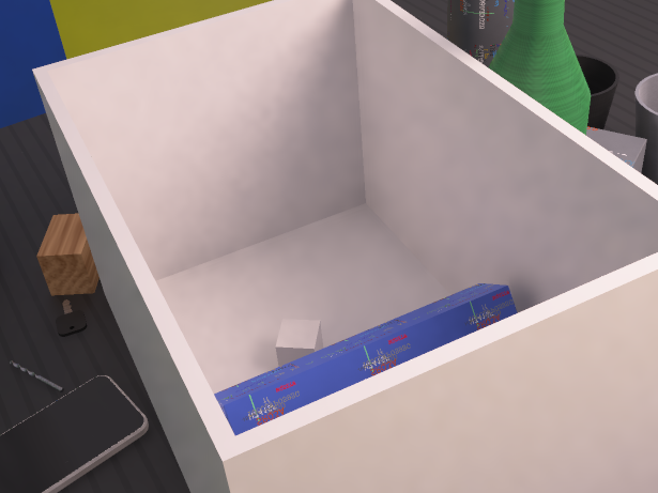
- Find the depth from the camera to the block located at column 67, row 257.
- 72.9 cm.
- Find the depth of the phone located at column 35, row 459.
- 61.3 cm.
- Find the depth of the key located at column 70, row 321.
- 72.6 cm.
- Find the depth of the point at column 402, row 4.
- 114.5 cm.
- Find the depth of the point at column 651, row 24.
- 104.8 cm.
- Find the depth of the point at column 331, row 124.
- 74.8 cm.
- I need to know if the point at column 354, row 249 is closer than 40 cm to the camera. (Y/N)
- N.
